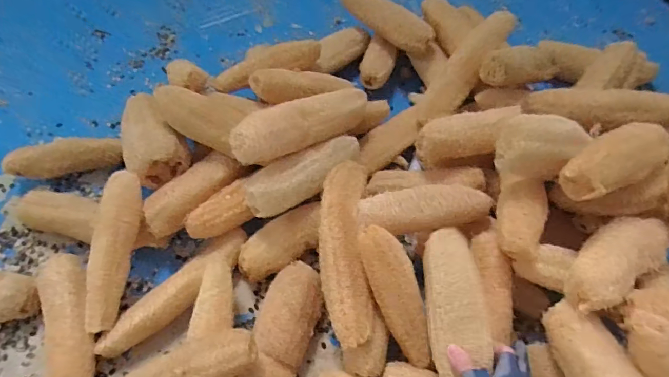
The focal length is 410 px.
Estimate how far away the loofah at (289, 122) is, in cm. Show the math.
Edge pixels: (230, 148), (367, 96)
True size ≈ 23.1 cm
Size in pixels = √((367 − 230)² + (148 − 96)²) = 147 px
Depth = focal length × true size / size in pixels = 410 × 23.1 / 147 = 64.4 cm
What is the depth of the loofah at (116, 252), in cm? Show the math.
Edge pixels: (127, 170), (94, 334)
True size ≈ 24.4 cm
Size in pixels = √((127 − 94)² + (334 − 170)²) = 167 px
Depth = focal length × true size / size in pixels = 410 × 24.4 / 167 = 59.9 cm
